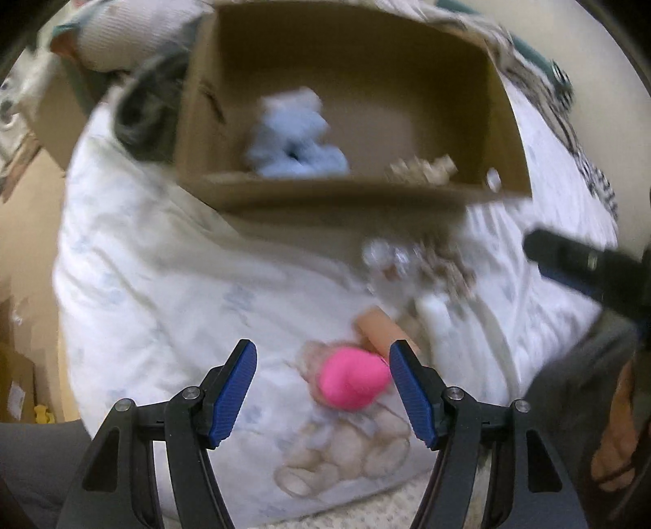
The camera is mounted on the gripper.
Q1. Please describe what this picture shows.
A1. A black gripper with blue pads is positioned above a white printed fabric on which lie a bright pink object, other small items and an open cardboard box containing a light blue soft object.

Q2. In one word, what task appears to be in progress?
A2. Tidying

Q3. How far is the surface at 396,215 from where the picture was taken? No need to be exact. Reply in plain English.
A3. The surface at 396,215 has a depth from the camera of 23 centimeters.

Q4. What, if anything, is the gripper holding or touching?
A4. Nothing is held

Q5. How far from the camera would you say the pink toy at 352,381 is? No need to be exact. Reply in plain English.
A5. In camera coordinates, the pink toy at 352,381 has a depth of 15 centimeters.

